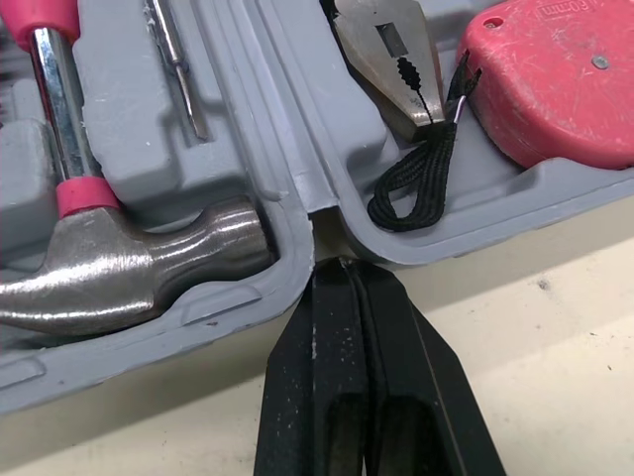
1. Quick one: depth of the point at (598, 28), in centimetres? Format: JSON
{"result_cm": 10.6}
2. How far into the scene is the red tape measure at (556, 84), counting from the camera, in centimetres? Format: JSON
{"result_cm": 9.8}
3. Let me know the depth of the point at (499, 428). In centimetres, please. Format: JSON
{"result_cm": 9.1}
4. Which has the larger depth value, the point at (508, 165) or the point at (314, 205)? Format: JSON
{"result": "point at (508, 165)"}
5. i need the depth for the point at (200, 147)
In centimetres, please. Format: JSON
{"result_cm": 9.5}
